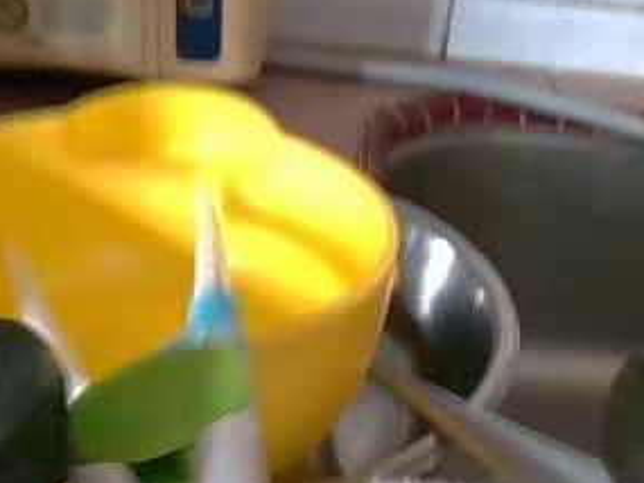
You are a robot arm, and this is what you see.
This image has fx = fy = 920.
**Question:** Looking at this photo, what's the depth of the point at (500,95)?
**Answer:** 47.2 cm

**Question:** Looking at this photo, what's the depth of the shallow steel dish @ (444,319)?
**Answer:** 23.4 cm

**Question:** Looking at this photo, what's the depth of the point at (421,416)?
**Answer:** 17.9 cm

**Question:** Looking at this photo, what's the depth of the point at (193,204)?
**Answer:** 24.1 cm

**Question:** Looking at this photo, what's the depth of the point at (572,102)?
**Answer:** 46.9 cm

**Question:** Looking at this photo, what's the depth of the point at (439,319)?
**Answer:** 23.5 cm

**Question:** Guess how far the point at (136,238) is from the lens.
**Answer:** 23.7 cm

